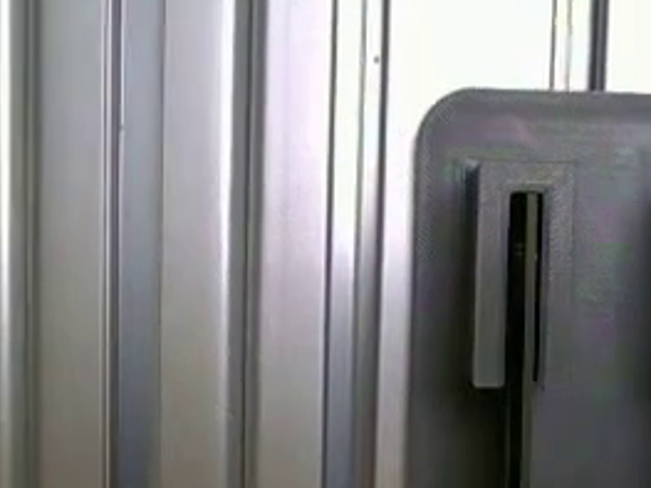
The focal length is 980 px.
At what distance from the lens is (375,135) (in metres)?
0.180

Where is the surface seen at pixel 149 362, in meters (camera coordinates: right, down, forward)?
(-0.032, 0.022, 0.182)

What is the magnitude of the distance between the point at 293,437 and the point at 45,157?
6.7 centimetres

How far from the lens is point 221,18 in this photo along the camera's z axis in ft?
0.600

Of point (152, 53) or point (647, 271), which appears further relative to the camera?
point (152, 53)

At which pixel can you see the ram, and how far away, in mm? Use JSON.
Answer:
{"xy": [516, 454], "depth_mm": 147}

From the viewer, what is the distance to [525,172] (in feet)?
0.502

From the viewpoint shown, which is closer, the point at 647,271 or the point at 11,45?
the point at 647,271

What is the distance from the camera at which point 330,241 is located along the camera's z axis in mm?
179

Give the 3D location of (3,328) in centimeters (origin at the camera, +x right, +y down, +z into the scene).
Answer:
(-5.8, 1.6, 18.3)

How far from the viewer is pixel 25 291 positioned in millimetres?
185

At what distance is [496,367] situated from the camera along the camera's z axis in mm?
145

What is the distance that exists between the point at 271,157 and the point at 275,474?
0.058 m

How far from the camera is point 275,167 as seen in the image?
0.181 meters

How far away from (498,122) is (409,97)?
18 millimetres

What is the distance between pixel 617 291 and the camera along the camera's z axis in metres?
0.165

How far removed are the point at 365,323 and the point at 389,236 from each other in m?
0.016
